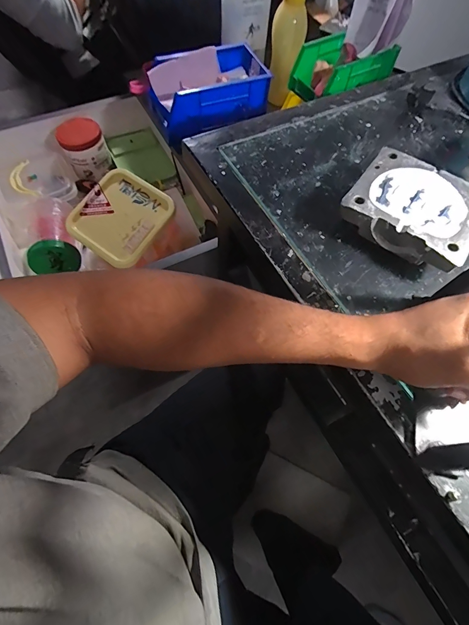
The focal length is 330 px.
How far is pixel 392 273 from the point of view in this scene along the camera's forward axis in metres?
0.348

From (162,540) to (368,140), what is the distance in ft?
1.772

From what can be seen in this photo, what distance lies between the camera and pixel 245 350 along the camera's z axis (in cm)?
25.8

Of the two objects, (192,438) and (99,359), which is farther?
(192,438)

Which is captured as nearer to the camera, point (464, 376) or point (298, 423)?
point (464, 376)

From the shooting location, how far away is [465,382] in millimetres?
222

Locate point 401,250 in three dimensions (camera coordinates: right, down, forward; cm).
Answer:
(17.0, -6.3, 33.8)

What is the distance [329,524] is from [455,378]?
0.897 m

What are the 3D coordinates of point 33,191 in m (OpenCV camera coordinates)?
(-0.472, -0.284, 0.781)

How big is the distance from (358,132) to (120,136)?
2.243ft

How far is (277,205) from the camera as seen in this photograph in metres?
0.384

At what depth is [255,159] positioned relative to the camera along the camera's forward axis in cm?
41.6

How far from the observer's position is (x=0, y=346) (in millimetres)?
200

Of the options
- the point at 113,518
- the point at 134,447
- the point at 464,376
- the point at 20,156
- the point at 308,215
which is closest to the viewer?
the point at 464,376

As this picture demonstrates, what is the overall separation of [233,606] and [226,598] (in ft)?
0.050

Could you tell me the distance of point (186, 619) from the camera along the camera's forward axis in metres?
0.287

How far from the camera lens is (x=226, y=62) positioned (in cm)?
66.4

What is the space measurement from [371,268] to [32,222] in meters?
0.759

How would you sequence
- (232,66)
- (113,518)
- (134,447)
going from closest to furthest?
(113,518)
(134,447)
(232,66)

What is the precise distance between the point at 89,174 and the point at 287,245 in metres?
0.675

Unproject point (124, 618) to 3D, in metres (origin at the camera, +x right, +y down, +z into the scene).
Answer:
(-0.074, 0.204, 0.222)

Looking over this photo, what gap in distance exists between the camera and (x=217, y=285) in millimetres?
264

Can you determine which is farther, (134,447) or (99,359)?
(134,447)
